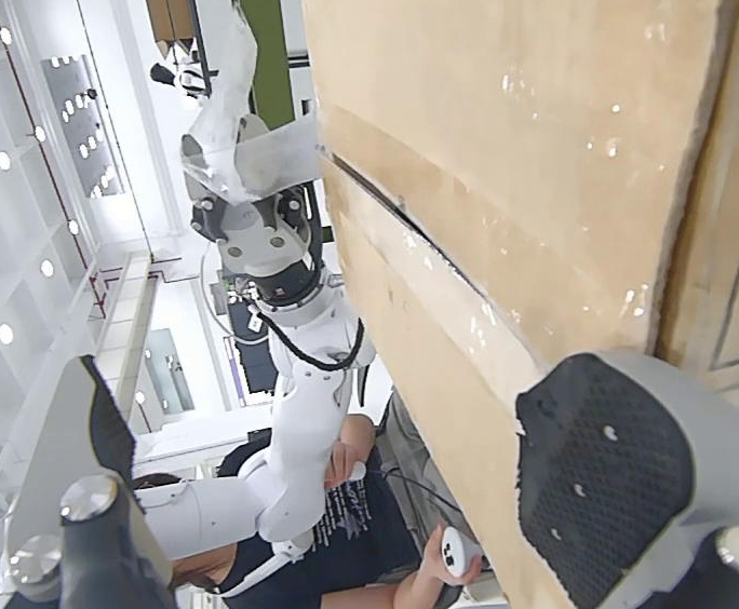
depth of the point at (x=570, y=376) = 3.6 inches.
depth reading for the box seen at (x=520, y=50) = 4.2 inches.
the point at (x=507, y=500) compared to the point at (x=160, y=346), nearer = The point at (x=507, y=500).
closer one (the point at (x=274, y=291), the point at (x=170, y=247)) = The point at (x=274, y=291).
camera depth of the point at (x=598, y=94) = 3.3 inches.
the box seen at (x=520, y=50)–the point at (x=160, y=346) distance = 267.9 inches.
the point at (x=212, y=204) distance to camera = 16.7 inches.
